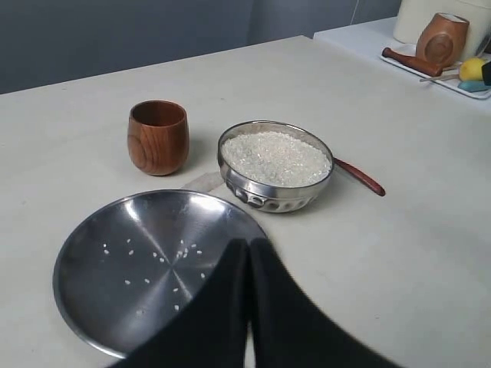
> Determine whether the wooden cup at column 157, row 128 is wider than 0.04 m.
yes
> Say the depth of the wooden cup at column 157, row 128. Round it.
It's 0.43 m away.
